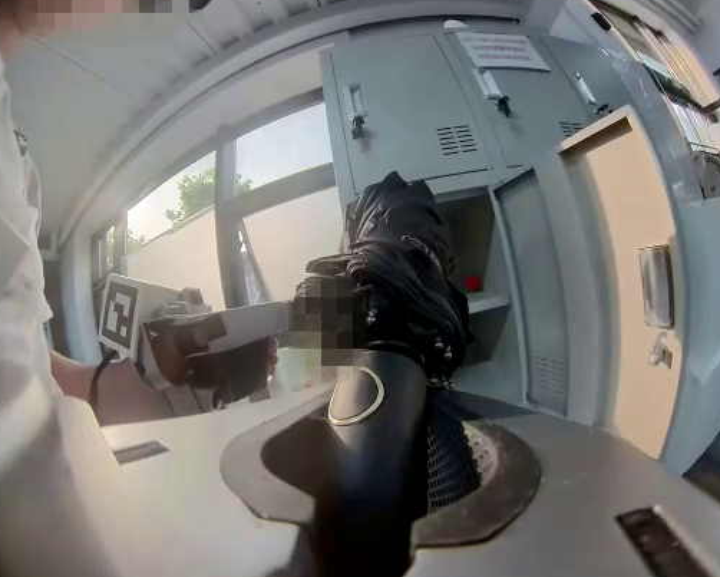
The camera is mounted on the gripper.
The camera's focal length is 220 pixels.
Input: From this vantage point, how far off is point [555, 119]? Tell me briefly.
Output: Estimated at 28 cm.
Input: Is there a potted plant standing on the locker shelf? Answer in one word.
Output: No
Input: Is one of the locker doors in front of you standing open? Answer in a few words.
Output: Yes, one is open.
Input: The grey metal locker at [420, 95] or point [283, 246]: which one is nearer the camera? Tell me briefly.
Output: Going with the grey metal locker at [420, 95].
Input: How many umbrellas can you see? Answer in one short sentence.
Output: There is one umbrella.
